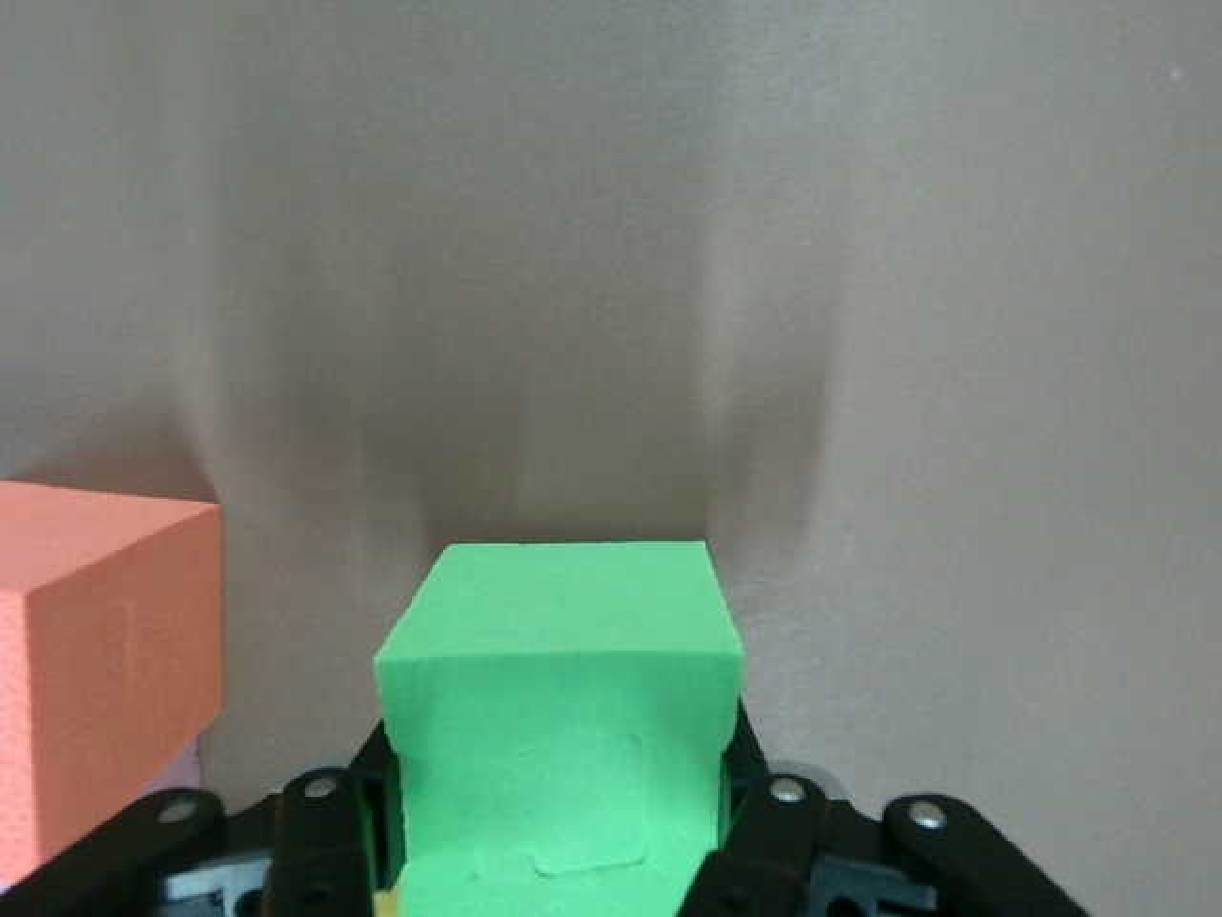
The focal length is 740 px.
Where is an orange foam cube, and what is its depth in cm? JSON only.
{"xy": [107, 574], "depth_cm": 14.7}
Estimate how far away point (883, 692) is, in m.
0.188
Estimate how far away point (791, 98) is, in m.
0.162
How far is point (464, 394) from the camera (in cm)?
17.8
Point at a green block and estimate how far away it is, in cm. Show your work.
Location: (562, 679)
Edges: (388, 729), (732, 729)
Apparent size = 732 - 388 = 344 px
Physical size ≈ 5.7 cm
Depth = focal length · physical size / apparent size = 740 · 5.7 / 344 = 12.3 cm
